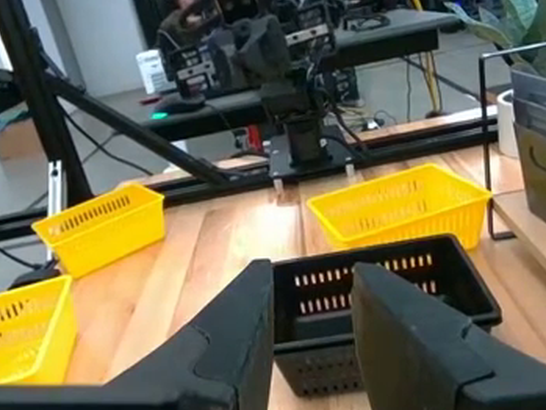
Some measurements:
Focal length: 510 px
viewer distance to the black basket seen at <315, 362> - 35 cm
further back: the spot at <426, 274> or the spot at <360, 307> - the spot at <426, 274>
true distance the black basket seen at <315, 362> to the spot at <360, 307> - 26 cm
